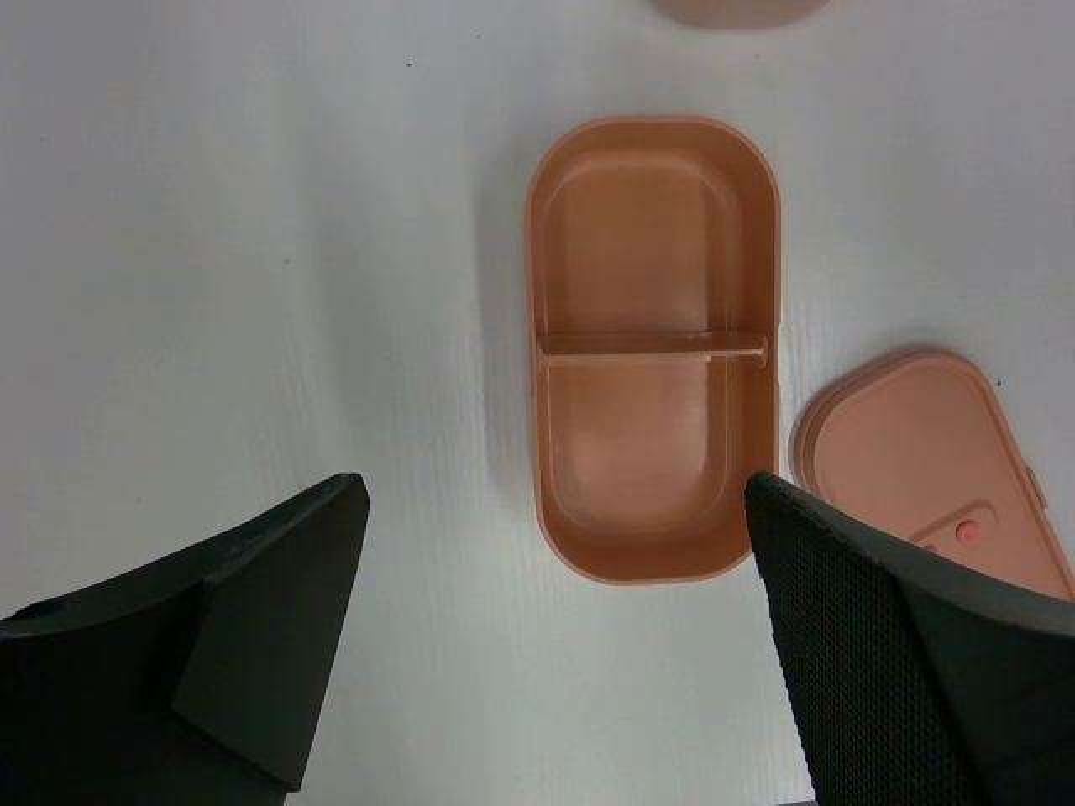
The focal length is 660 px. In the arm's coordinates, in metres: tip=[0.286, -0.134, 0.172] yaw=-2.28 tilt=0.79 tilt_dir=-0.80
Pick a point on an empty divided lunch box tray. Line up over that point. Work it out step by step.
Empty divided lunch box tray: pixel (655, 343)
Going straight down, the gripper lands at: (526, 417)
Offset right in the image: about 0.056 m
Offset up in the image: about 0.034 m
Image right, in the arm's axes = (cos(yaw), sin(yaw)) = (cos(-2.28), sin(-2.28)) = (-0.651, -0.759)
Image up, in the arm's axes = (-sin(yaw), cos(yaw)) = (0.759, -0.651)
Move = offset right * image right + offset up * image up = 0.056 * (-0.651, -0.759) + 0.034 * (0.759, -0.651) = (-0.011, -0.065) m
New position = tip + move = (0.286, -0.134) + (-0.011, -0.065) = (0.275, -0.199) m
Distance to move = sqrt((-0.011)^2 + (-0.065)^2) = 0.066 m
Already lined up (within 0.02 m)? 0.066 >= 0.02, so no
